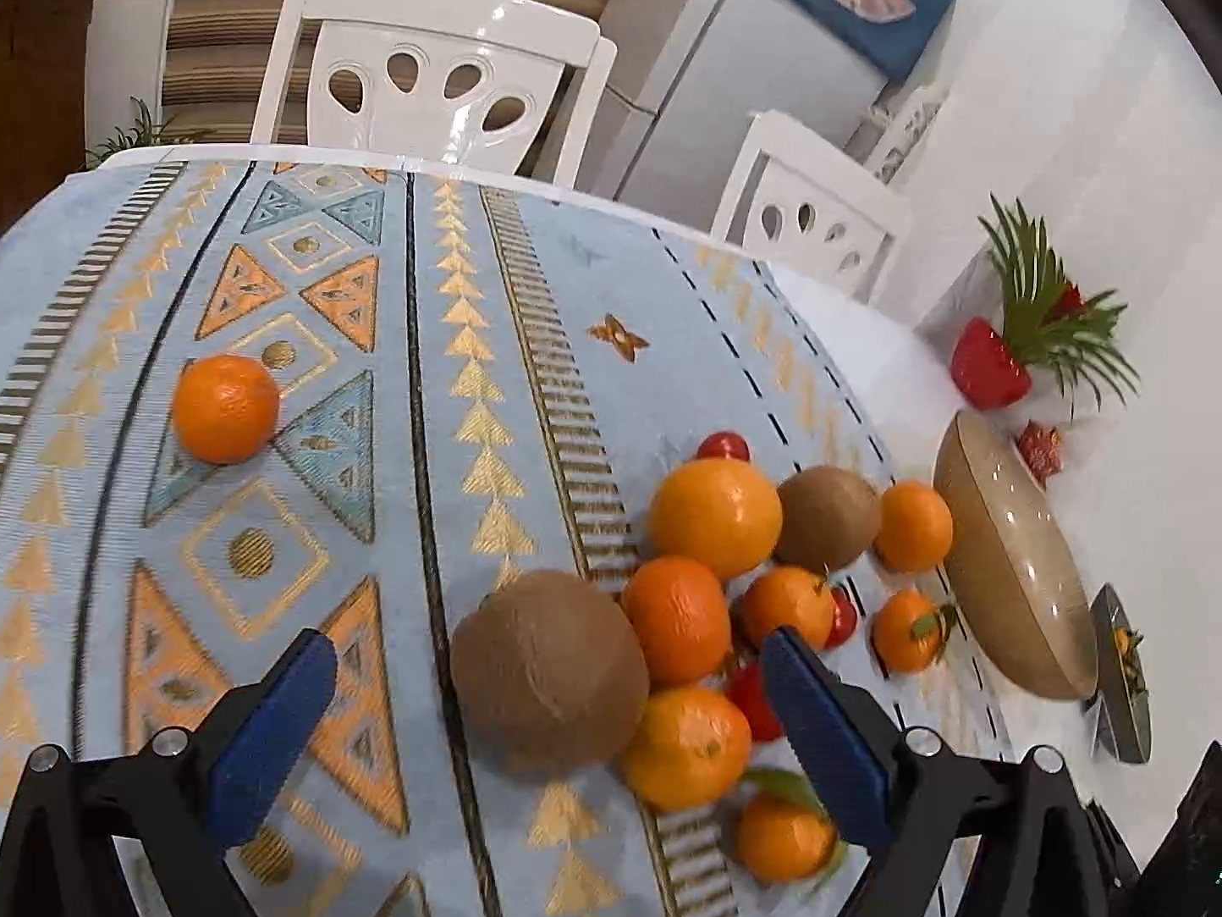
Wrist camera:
Find the true width of the brown kiwi at <547, 661>. (Unit: centimeters) Tell me briefly.
5 cm wide.
